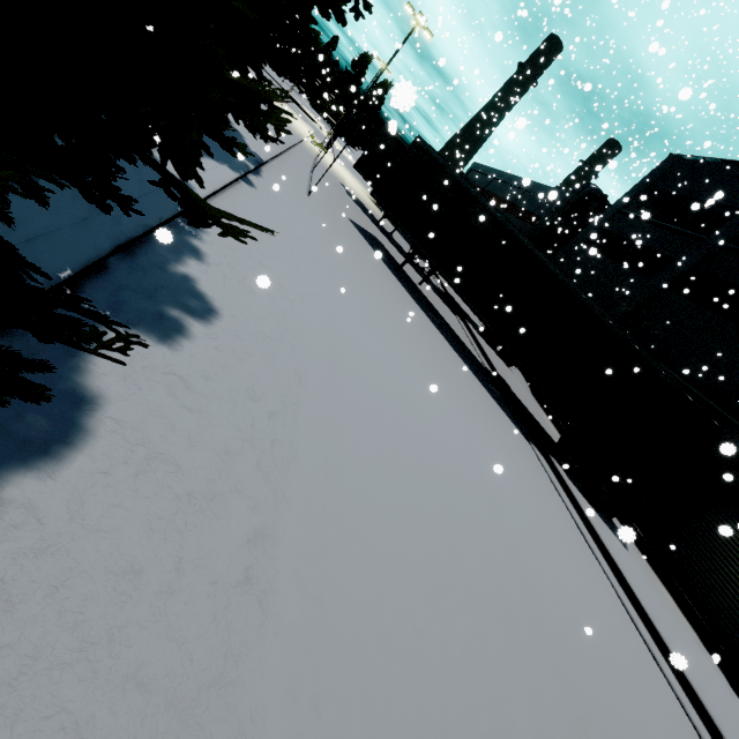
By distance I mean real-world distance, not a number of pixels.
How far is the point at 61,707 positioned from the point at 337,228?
1321 cm

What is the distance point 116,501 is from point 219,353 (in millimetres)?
1871

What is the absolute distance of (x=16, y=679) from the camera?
155 centimetres

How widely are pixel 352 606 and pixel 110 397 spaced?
2.52m

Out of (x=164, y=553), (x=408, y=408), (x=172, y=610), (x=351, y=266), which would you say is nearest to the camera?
(x=172, y=610)

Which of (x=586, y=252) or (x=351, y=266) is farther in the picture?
(x=586, y=252)

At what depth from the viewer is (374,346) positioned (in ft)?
25.2

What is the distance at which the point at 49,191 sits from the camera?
87 centimetres

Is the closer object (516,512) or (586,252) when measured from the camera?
(516,512)

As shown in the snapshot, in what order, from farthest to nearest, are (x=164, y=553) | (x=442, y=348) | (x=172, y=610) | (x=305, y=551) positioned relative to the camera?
(x=442, y=348)
(x=305, y=551)
(x=164, y=553)
(x=172, y=610)

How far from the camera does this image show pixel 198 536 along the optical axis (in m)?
2.47

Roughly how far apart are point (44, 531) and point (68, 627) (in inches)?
19.3

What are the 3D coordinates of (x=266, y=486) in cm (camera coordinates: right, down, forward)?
(-89, 101, 320)

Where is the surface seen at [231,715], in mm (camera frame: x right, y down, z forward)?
(-744, 1864, 1991)

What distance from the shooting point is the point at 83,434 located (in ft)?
7.77

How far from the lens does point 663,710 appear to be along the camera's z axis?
234 inches

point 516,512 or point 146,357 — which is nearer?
point 146,357

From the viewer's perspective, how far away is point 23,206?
10.2 feet

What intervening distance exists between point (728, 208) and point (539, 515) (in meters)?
21.3

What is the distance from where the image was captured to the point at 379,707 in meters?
2.68

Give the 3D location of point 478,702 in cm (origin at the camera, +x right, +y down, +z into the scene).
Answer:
(99, 302, 335)

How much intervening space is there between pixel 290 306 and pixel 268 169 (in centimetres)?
745

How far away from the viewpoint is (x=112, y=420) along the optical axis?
257 centimetres
